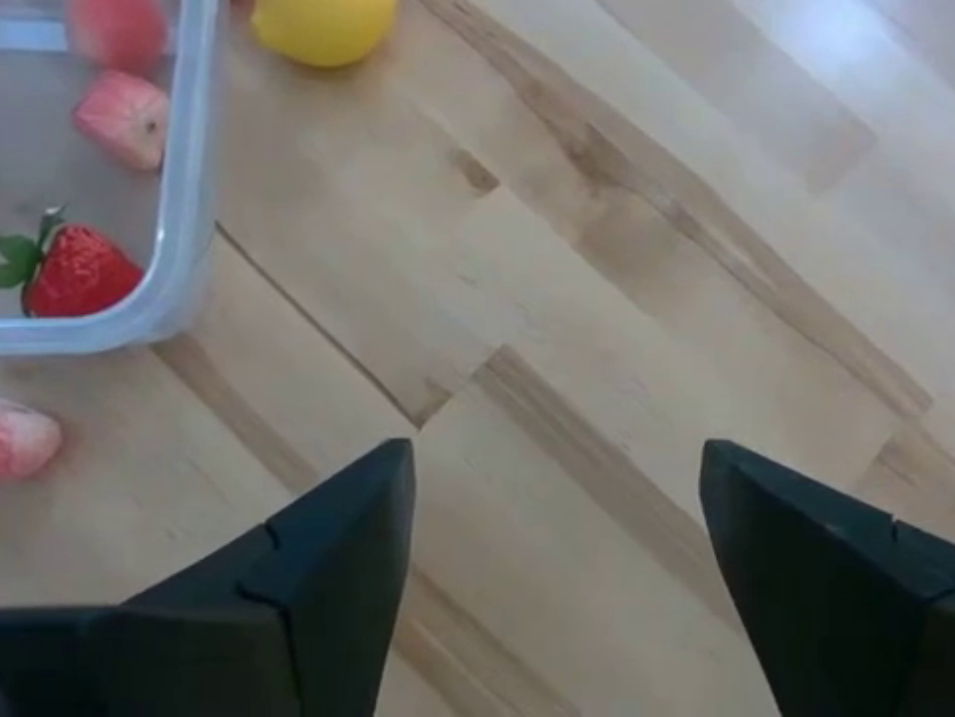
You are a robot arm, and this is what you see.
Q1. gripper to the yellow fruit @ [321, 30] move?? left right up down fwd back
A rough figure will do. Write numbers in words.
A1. left by eight centimetres; up by eight centimetres; forward by fifteen centimetres

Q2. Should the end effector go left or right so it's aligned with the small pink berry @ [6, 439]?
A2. left

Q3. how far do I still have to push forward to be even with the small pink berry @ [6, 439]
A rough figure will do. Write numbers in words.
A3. seven centimetres

